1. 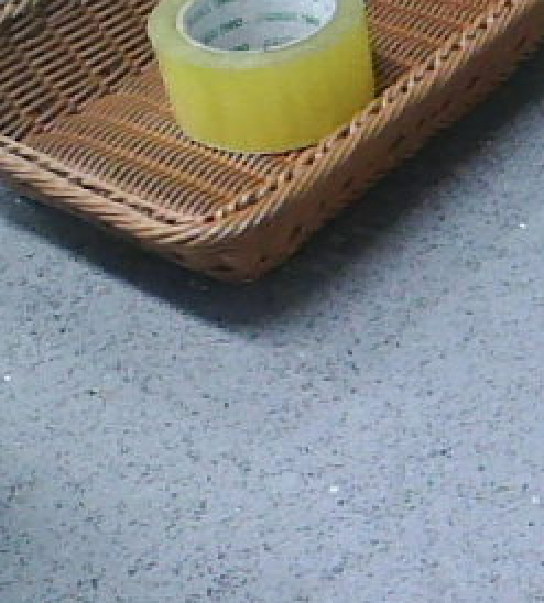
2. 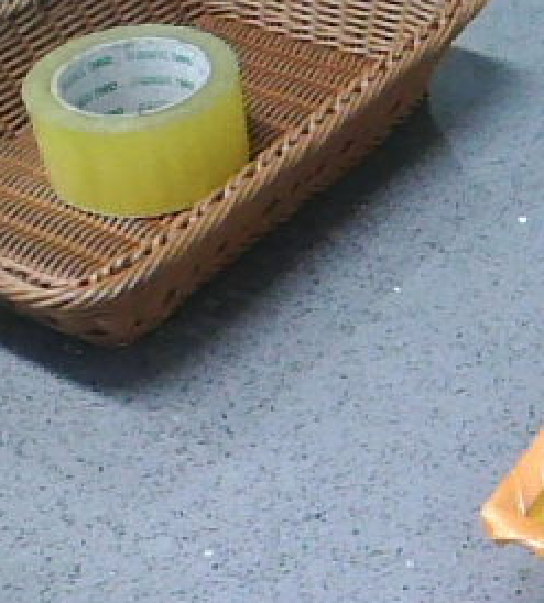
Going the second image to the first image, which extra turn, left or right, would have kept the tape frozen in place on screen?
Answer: Right
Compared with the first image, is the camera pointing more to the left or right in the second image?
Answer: Right
